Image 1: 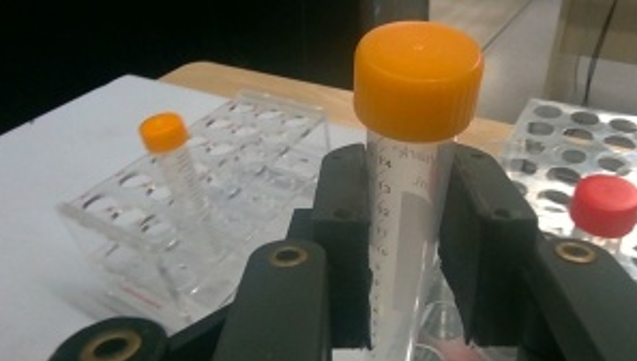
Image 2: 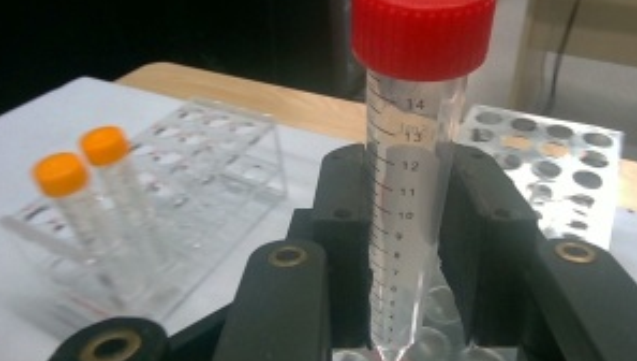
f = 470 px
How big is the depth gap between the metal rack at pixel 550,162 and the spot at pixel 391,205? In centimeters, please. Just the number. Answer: 19.0
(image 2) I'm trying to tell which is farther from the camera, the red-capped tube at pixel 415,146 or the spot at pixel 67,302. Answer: spot at pixel 67,302
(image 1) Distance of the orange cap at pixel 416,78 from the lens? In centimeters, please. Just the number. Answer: 6.2
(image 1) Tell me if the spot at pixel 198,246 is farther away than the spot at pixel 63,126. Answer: no
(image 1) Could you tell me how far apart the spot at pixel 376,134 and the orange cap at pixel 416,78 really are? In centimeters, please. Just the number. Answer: 1.4
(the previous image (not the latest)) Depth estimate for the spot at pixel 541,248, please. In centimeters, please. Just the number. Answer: 7.1
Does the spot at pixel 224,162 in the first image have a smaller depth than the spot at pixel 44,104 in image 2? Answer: yes
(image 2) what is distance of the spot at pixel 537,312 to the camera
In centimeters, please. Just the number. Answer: 7.1
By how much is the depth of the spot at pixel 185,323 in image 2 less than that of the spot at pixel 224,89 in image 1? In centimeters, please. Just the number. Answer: 28.9
